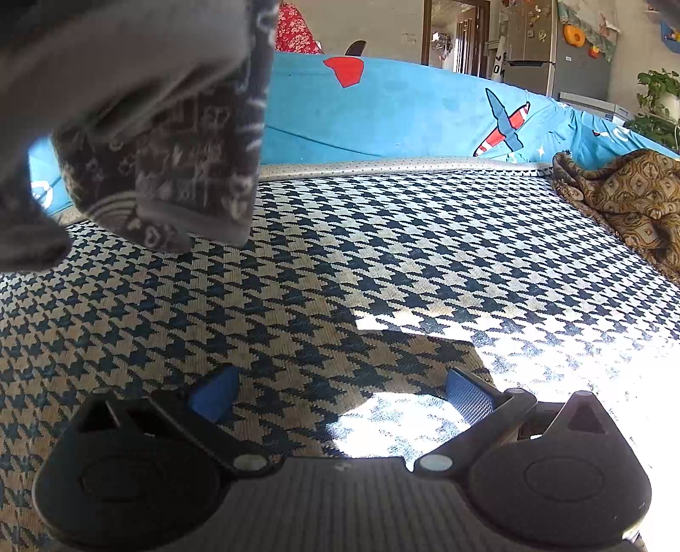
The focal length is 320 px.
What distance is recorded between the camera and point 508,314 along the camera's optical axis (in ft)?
0.611

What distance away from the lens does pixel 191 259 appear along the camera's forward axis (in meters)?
0.219

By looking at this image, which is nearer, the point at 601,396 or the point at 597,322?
the point at 601,396

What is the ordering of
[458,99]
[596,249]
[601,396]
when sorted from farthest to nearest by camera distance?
[458,99] → [596,249] → [601,396]

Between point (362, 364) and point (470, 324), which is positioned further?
point (470, 324)

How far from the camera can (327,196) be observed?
311 mm

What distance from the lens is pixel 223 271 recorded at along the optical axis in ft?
0.687

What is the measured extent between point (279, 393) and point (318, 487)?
95 mm

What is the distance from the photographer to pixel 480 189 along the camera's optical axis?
1.181 ft

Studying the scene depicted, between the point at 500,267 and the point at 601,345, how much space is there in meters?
0.102

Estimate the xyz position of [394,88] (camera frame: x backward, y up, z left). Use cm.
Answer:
(-38.4, 29.8, -7.6)

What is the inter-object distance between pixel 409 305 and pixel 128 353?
0.172 m

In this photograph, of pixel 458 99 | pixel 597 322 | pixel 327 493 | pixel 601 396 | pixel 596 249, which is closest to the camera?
pixel 327 493

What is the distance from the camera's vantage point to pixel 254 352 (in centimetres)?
16.1

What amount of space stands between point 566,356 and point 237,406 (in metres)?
0.188

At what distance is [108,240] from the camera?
24.1 cm

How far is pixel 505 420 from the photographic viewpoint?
0.229 feet

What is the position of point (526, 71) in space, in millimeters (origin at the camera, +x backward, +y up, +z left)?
(-1504, 1551, -1285)

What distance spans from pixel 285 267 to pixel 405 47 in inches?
154.63

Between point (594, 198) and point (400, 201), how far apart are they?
0.327 meters

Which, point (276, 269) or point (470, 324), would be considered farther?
point (276, 269)

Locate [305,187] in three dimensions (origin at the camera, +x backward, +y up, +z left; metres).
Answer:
(-0.327, 0.115, 0.039)

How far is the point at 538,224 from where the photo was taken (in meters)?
0.294
